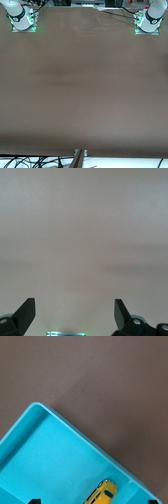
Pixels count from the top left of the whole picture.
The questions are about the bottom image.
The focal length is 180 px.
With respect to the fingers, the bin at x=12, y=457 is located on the left.
